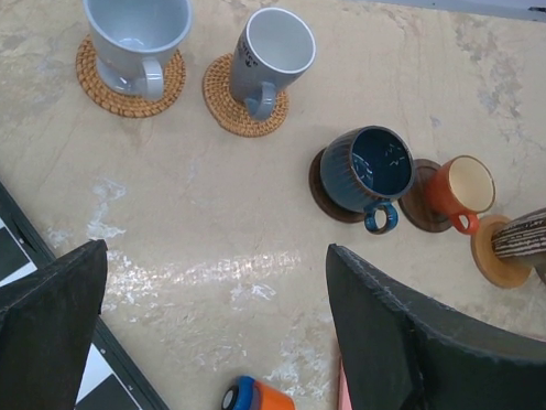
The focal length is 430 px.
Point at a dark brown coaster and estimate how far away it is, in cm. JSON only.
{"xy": [428, 220], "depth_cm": 49.4}
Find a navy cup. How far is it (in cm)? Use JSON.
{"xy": [368, 163], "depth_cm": 47.0}
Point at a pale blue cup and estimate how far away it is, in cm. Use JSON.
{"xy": [138, 8], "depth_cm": 38.0}
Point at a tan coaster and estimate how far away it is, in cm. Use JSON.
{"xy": [123, 105], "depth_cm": 41.5}
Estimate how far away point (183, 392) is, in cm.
36.3
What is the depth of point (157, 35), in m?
0.390
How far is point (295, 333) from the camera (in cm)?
41.1
